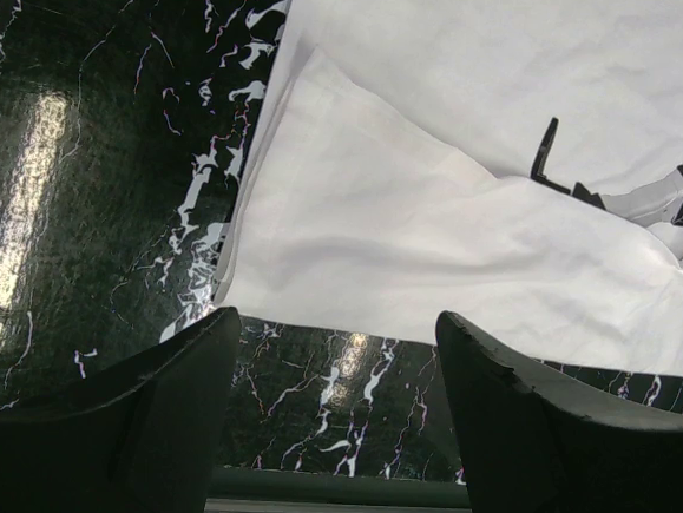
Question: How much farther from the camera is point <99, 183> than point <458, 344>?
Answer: 10.2 cm.

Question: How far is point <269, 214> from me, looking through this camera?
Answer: 25.9 cm.

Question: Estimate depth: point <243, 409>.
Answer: 29.5 cm.

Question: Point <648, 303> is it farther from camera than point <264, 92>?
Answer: Yes.

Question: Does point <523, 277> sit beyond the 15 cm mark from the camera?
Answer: Yes.

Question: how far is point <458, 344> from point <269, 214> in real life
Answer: 15.9 cm.

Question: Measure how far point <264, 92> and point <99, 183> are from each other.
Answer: 9.6 cm.

